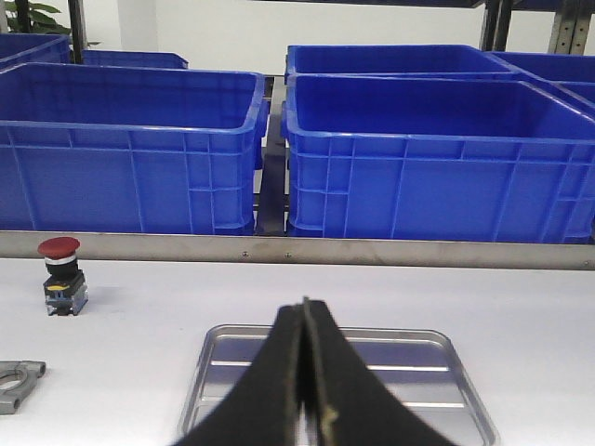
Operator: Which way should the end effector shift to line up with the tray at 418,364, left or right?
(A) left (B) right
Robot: B
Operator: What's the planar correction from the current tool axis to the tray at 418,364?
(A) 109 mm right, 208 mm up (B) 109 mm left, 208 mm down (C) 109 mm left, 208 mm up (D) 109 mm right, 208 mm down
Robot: D
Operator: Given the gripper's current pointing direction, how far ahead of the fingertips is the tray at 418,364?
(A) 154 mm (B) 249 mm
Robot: B
